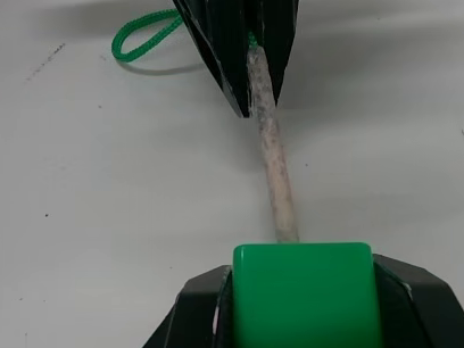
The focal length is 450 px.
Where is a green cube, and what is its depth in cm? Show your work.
Location: (305, 320)
Opposite edges: (234, 328), (380, 323)
Span in pixels = √((380 - 234)² + (328 - 323)²) = 146 px
Physical span ≈ 2.6 cm
Depth = focal length · physical span / span in pixels = 450 · 2.6 / 146 = 8.0 cm
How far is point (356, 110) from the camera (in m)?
0.14
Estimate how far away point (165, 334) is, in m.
0.07
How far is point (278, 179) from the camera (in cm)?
10.7
